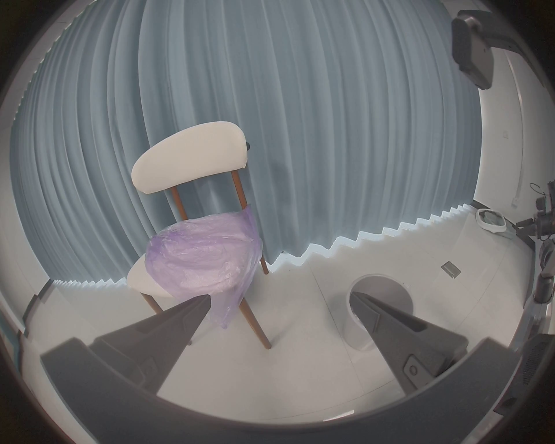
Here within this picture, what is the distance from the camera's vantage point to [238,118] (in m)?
0.531

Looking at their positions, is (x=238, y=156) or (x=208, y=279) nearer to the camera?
(x=208, y=279)

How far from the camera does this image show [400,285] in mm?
398

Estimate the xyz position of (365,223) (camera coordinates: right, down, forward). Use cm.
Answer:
(63.8, 0.8, 98.7)

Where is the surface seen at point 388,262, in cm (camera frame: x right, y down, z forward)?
(68.1, 24.7, 76.9)

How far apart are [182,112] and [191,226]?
530 mm

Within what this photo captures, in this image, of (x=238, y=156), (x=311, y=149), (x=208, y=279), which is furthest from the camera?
(x=311, y=149)

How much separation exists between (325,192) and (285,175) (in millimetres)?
242

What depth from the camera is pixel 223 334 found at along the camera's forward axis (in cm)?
58.3

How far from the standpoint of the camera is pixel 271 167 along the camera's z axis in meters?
0.714

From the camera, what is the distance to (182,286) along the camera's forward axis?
0.280 metres

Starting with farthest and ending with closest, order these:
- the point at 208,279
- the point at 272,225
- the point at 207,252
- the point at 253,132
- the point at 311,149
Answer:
the point at 272,225
the point at 311,149
the point at 253,132
the point at 207,252
the point at 208,279

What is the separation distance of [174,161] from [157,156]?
0.074 m

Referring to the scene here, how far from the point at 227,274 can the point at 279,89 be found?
0.678 metres

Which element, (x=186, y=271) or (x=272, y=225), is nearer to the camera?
(x=186, y=271)

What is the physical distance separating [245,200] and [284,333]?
2.021 ft

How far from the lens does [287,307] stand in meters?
0.674

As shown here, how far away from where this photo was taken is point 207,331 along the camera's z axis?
0.598 meters

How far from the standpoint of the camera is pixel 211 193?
2.307 ft

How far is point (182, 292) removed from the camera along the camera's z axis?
0.272 m

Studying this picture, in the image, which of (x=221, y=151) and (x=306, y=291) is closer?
(x=221, y=151)

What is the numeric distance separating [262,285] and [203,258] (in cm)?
56.7

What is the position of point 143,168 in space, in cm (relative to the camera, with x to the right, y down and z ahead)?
(-53.4, -21.6, 45.6)
